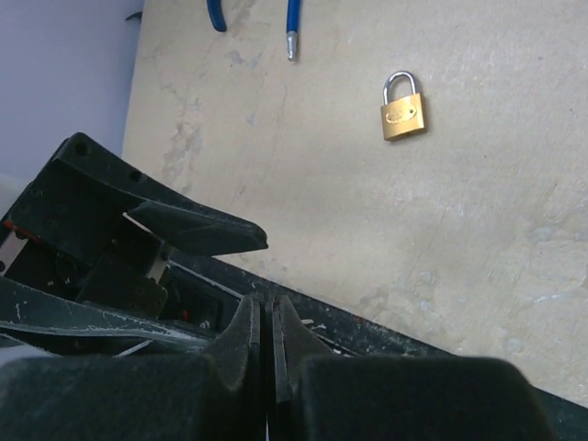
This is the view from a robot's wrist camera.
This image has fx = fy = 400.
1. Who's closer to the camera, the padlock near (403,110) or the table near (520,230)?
The table.
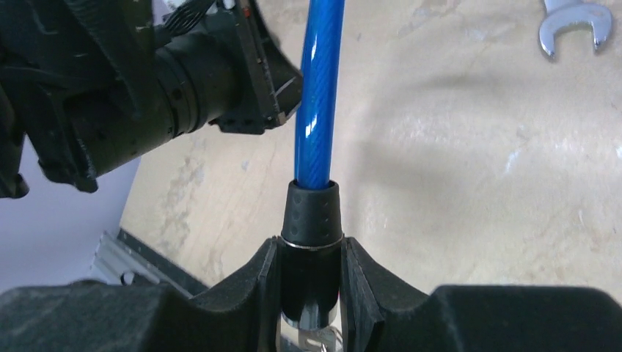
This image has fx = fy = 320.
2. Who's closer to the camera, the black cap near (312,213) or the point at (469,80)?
The black cap near (312,213).
